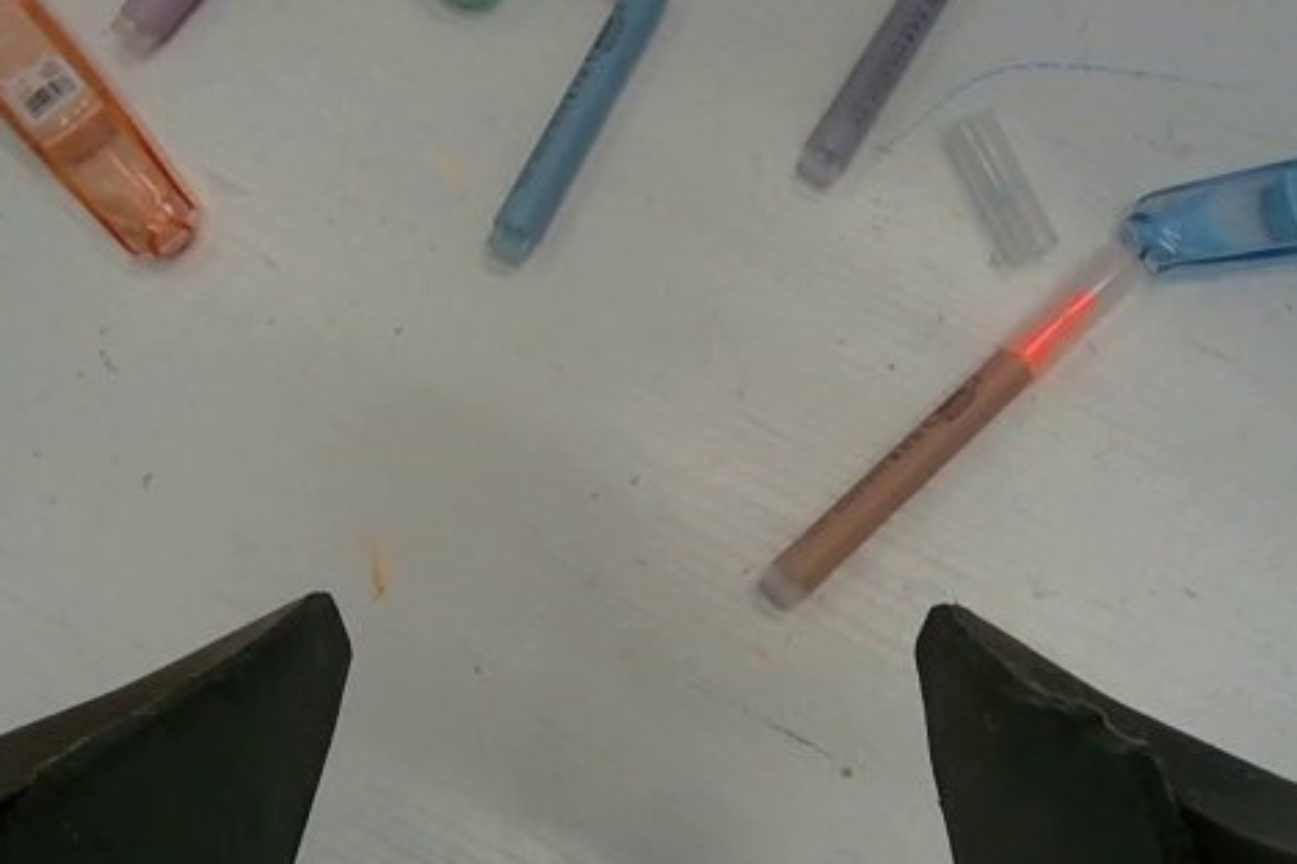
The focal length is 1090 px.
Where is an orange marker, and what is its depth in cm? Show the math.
Pixel: (6, 45)
Edges: (8, 124), (83, 59)
Size in the image = √((83 - 8)² + (124 - 59)²) = 99 px
Real size ≈ 2.5 cm
Depth = focal length · real size / size in the image = 1090 · 2.5 / 99 = 27.5 cm
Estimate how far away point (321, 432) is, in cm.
26.7
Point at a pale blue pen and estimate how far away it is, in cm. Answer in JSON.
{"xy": [627, 31], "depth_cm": 27.4}
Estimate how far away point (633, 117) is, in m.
0.28
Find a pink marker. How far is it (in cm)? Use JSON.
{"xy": [161, 4], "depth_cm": 27.7}
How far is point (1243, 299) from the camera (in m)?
0.27
